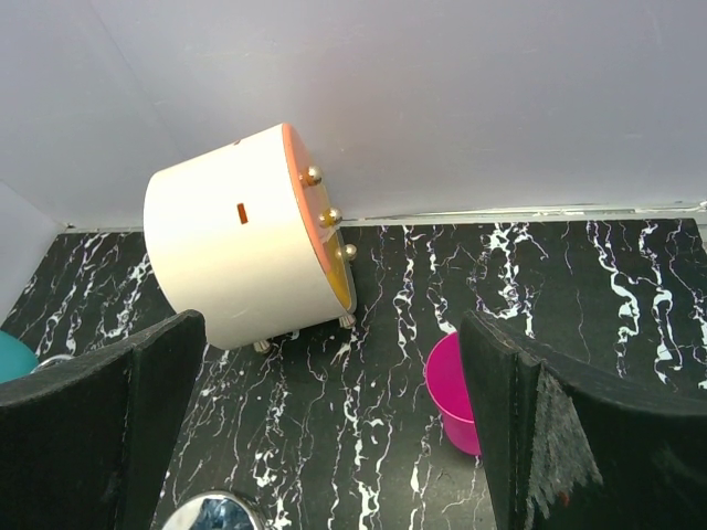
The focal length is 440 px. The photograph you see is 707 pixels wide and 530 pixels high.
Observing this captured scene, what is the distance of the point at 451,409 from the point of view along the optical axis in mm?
416

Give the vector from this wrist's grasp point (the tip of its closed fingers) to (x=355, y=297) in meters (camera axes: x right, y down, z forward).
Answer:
(0.009, 0.020, 0.419)

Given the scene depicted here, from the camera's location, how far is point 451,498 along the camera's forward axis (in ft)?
1.521

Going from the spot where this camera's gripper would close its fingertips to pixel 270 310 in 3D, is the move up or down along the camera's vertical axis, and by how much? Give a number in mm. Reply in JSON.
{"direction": "down", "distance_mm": 29}

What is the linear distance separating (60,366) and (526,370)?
10.1 cm

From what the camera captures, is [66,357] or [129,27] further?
[66,357]

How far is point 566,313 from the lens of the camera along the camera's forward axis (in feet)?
1.785

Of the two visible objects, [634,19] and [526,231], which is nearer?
[634,19]

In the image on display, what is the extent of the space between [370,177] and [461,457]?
40.2cm

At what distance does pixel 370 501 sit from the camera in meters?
0.480

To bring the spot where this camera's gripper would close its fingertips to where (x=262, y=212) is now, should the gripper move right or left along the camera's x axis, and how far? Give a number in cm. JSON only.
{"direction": "left", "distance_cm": 8.2}

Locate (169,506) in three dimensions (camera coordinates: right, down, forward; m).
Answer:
(-0.227, 0.291, 0.528)

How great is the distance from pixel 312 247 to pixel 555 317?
327 mm

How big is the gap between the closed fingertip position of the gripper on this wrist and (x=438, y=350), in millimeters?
261

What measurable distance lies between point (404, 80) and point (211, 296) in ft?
1.106

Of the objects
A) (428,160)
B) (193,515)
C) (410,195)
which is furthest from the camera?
(410,195)

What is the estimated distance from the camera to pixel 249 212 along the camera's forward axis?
428 millimetres

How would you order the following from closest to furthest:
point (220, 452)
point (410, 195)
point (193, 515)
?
point (193, 515) < point (220, 452) < point (410, 195)

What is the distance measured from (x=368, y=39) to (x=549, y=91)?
0.716 ft

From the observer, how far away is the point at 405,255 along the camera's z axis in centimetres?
64.9

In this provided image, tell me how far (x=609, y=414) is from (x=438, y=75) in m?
0.511

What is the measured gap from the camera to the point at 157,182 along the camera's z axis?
1.567ft

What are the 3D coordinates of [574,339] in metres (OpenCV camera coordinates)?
(0.268, 0.085, 0.524)

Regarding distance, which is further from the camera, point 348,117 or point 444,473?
point 348,117

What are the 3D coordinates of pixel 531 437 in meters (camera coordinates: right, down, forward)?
(0.038, 0.037, 0.093)

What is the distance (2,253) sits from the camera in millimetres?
801

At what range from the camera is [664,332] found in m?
0.503
